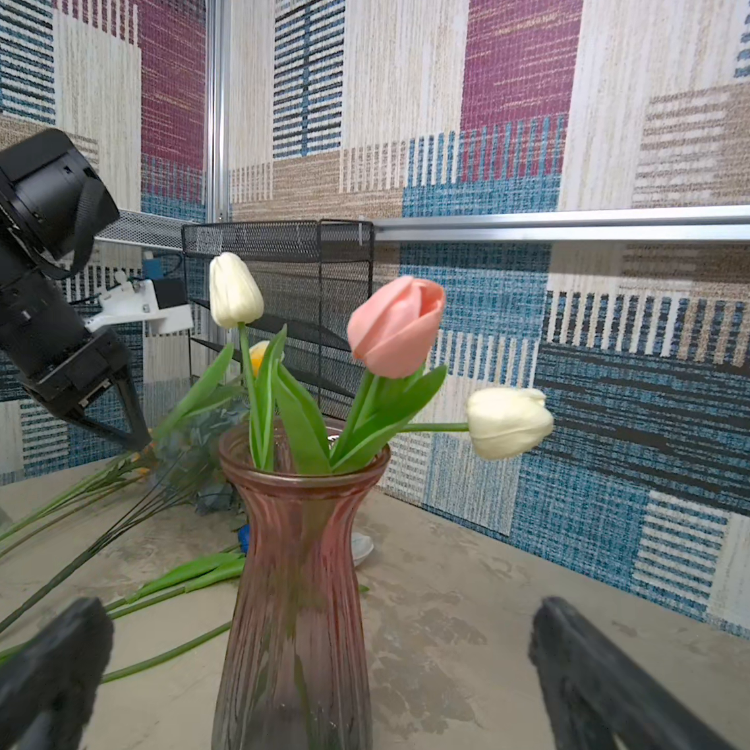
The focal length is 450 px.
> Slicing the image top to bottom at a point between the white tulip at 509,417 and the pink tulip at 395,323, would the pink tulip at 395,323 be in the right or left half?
left
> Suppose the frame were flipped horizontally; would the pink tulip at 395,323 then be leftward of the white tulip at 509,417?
no
